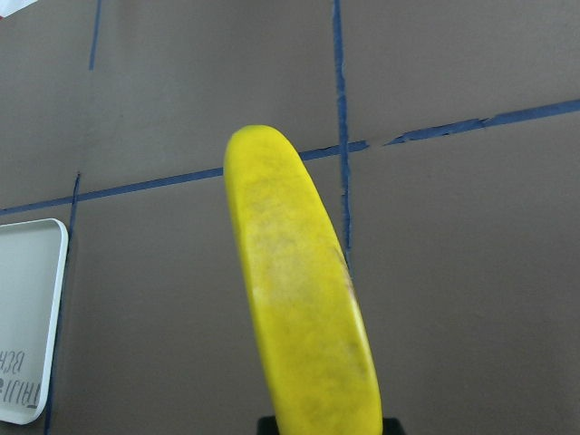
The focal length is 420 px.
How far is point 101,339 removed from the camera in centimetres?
51.2

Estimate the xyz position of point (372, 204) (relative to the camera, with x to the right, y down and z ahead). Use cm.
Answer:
(7.7, -1.1, 39.6)

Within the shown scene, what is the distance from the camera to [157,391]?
0.459 metres

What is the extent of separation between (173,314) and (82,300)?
6.04 inches

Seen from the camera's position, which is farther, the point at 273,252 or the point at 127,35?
the point at 127,35

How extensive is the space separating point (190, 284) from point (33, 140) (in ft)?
1.362

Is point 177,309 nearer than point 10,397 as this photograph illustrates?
Yes

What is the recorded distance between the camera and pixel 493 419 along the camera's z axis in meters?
0.317

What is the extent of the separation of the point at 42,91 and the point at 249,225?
0.711 meters

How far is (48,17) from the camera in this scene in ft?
2.418

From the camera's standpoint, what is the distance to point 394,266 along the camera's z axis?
0.375 m

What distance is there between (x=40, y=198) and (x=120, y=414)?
0.349 m

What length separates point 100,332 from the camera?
517 millimetres

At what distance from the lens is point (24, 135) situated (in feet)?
2.258

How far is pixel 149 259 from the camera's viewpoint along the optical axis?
506 mm

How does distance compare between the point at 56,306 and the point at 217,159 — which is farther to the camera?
the point at 56,306

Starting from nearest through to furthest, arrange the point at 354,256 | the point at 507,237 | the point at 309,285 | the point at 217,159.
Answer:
the point at 309,285
the point at 507,237
the point at 354,256
the point at 217,159

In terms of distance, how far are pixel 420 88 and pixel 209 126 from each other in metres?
0.249

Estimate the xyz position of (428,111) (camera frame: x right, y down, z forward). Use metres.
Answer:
(0.128, -0.098, 0.392)

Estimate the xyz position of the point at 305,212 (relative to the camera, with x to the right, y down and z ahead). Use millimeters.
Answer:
(5, -1, 146)

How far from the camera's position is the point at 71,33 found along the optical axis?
0.692m

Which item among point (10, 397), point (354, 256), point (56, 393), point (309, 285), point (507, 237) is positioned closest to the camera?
point (309, 285)

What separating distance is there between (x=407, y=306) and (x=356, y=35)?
284mm
